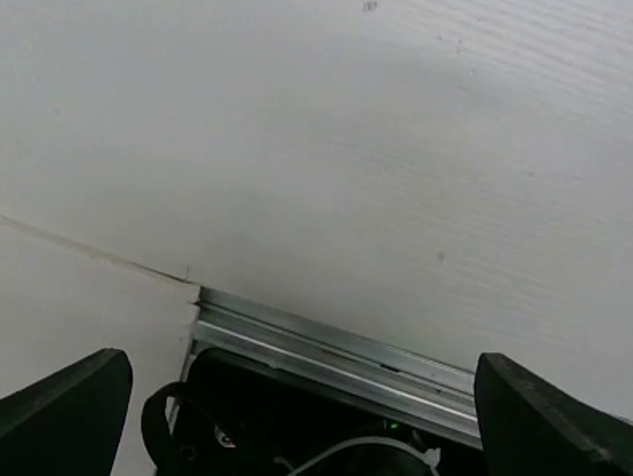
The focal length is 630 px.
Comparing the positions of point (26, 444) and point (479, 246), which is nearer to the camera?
point (26, 444)

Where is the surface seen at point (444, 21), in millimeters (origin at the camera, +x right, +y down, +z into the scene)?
(49, -82, 247)

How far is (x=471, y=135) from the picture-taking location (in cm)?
25.6

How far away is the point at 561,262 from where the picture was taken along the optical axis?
0.864ft

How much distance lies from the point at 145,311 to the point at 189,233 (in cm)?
4.4

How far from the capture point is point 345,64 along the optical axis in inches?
10.10

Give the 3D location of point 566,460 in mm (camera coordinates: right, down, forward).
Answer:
(37, 33, 89)

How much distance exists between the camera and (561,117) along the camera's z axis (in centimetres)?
25.0

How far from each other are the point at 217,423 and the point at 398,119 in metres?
0.165

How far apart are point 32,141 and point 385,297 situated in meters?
0.171

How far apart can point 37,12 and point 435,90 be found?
16.7 cm

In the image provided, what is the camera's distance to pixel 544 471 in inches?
3.87

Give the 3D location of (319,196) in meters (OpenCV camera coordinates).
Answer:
(0.001, -0.017, 0.271)

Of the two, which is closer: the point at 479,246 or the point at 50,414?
the point at 50,414

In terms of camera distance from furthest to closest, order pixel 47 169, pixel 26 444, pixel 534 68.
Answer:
pixel 47 169
pixel 534 68
pixel 26 444

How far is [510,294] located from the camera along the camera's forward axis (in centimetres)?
27.0

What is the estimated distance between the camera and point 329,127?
0.864 feet

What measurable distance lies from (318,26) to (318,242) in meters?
0.088

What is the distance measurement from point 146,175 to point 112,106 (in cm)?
3.2

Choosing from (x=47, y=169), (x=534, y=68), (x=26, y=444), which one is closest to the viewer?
(x=26, y=444)

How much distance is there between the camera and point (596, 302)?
265 mm

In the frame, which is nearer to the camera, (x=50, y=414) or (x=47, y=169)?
(x=50, y=414)

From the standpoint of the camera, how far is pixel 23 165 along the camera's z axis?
0.287m
